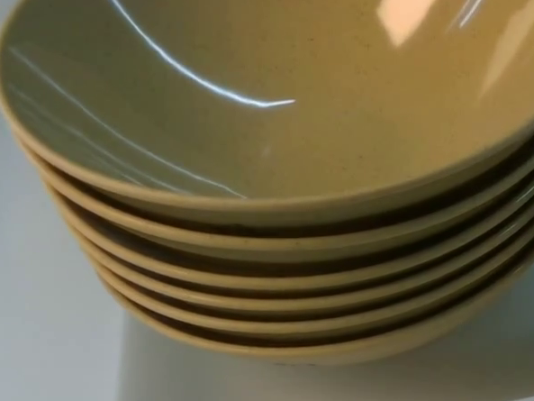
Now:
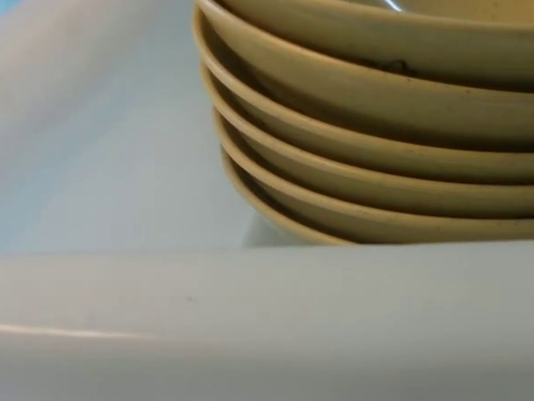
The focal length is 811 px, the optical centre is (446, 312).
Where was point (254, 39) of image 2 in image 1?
[104, 208]
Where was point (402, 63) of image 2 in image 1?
[238, 225]
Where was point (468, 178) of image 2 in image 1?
[314, 291]
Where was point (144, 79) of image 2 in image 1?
[2, 204]
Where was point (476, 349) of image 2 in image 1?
out of view
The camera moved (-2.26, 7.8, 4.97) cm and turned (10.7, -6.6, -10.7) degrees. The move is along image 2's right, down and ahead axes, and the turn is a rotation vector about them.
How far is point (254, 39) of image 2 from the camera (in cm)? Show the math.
Same point in image 1: (104, 208)
Lens distortion: small
Corrected for the turn = (104, 208) rotated by (-10.7, 6.6, 10.7) degrees = (222, 310)
Disparity in y = 310 - 39 = 271 px
Pixels from centre = 310 - 312 = -2 px
Depth = (focal length * move down - pixels from centre * move ahead) / disparity = (811 * 7.8 - (-2) * 4.97) / 271 = (6325.8 - (-9.94)) / 271 = 6335.74 / 271 = 23.4 cm
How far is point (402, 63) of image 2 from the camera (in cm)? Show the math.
Same point in image 1: (238, 225)
Lens distortion: small
Corrected for the turn = (238, 225) rotated by (-10.7, 6.6, 10.7) degrees = (341, 349)
Disparity in y = 349 - 63 = 286 px
Pixels from centre = 349 - 312 = 37 px
Depth = (focal length * move down - pixels from centre * move ahead) / disparity = (811 * 7.8 - 37 * 4.97) / 286 = (6325.8 - 183.89) / 286 = 6141.91 / 286 = 21.5 cm
